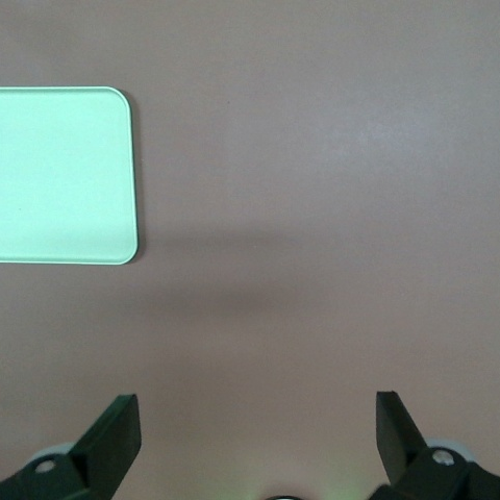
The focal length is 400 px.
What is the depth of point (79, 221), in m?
0.626
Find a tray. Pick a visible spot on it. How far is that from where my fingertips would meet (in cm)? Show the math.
Where the fingertips would meet: pixel (258, 398), depth ~ 16.4 cm
Tray: pixel (43, 166), depth ~ 61.3 cm
Forward = object depth - fingertip depth = 61.3 - 16.4 = 44.9 cm
Right of the fingertips ~ -35.9 cm
Down from the fingertips ~ -19.1 cm
Total distance = sqrt(forward**2 + right**2 + down**2) = sqrt(44.9**2 + (-35.9)**2 + (-19.1)**2) = 60.6 cm
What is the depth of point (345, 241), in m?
0.612
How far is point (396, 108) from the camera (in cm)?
57.1
